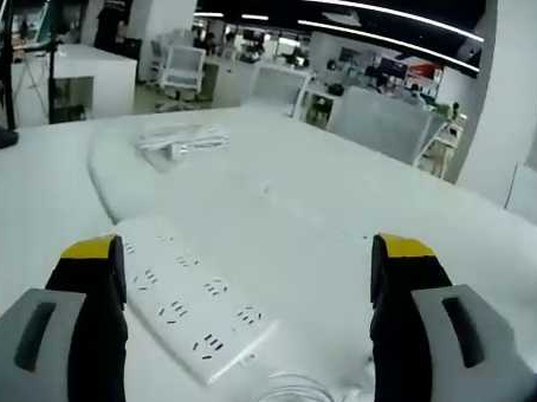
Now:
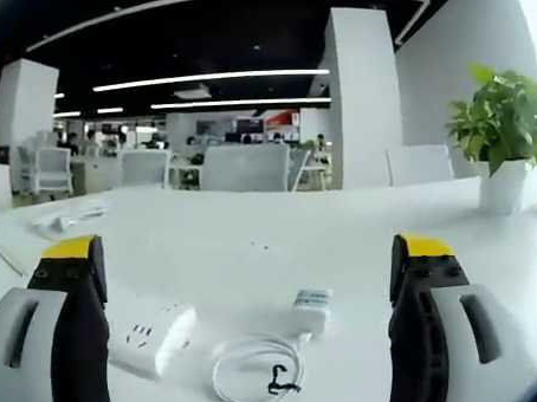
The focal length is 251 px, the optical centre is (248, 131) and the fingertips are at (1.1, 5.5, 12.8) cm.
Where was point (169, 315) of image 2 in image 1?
[249, 331]
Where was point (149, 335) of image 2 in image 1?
[218, 350]
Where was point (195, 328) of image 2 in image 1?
[268, 341]
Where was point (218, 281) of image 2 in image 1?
[314, 282]
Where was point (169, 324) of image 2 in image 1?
[244, 345]
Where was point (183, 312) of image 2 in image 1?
[265, 330]
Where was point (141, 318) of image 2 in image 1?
[217, 327]
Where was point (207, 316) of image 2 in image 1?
[285, 329]
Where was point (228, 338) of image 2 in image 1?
[291, 365]
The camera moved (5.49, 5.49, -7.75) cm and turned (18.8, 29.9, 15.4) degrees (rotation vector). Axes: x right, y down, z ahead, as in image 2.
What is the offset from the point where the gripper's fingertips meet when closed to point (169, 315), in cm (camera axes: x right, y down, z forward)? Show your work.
Same point in image 1: (249, 331)
Lens distortion: too large to triangulate
Depth ≈ 17.2 cm
Right of the camera ≈ -7.0 cm
Down from the camera ≈ 16.5 cm
From the fingertips = (right, down, depth) - fingertips = (-7.0, 16.5, 17.2) - (1.1, 5.5, 12.8) = (-8.1, 11.0, 4.4) cm
Between the fingers? no
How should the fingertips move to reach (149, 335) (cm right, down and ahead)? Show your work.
Same point in image 1: (218, 350)
Lens distortion: too large to triangulate
Depth ≈ 14.0 cm
Right of the camera ≈ -8.0 cm
Down from the camera ≈ 16.4 cm
From the fingertips = (right, down, depth) - fingertips = (-8.0, 16.4, 14.0) - (1.1, 5.5, 12.8) = (-9.1, 10.9, 1.2) cm
Between the fingers? no
